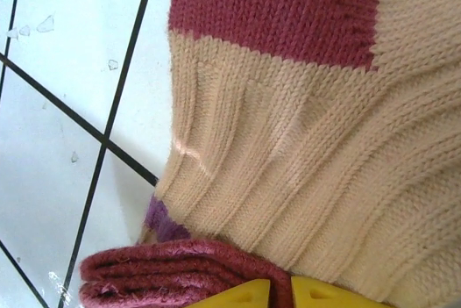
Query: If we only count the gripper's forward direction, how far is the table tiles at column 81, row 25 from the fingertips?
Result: About 93mm.
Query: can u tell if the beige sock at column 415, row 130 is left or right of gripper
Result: Right.
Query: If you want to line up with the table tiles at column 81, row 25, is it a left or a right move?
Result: Left.
